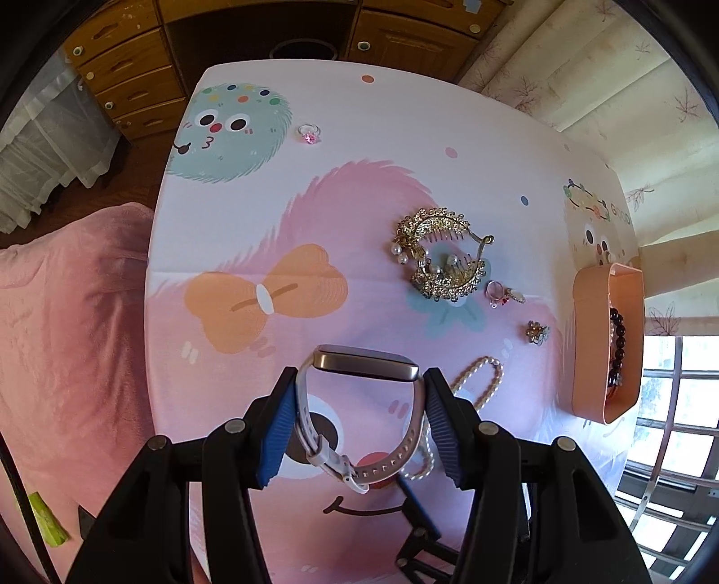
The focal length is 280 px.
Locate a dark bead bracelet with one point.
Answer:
(617, 341)

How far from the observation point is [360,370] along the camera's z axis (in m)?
0.106

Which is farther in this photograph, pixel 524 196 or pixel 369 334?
pixel 524 196

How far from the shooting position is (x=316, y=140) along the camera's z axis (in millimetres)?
192

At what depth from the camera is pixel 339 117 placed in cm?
19.7

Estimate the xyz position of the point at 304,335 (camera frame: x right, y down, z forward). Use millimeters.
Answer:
(-36, 20, 180)

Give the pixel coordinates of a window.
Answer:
[674, 404]

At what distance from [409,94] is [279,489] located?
0.367 m

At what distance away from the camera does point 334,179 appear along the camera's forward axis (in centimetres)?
19.2

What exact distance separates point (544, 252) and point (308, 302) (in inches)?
9.07

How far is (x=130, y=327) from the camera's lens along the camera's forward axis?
1.017 ft

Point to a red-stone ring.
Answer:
[497, 292]

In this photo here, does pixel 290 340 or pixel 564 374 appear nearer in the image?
pixel 290 340

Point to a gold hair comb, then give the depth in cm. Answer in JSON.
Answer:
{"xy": [443, 251], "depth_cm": 20.4}

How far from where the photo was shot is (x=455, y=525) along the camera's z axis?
19.0 centimetres

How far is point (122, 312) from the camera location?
29.9cm

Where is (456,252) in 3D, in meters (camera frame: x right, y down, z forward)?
(0.077, -0.042, 0.206)

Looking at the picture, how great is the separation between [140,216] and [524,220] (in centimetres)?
53.4

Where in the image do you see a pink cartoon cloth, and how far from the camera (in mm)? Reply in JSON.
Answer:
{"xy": [309, 138], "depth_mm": 191}

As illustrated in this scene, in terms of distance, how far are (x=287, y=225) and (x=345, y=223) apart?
0.041m

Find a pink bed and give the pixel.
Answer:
(68, 314)

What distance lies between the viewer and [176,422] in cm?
15.7

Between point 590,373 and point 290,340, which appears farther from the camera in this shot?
point 590,373
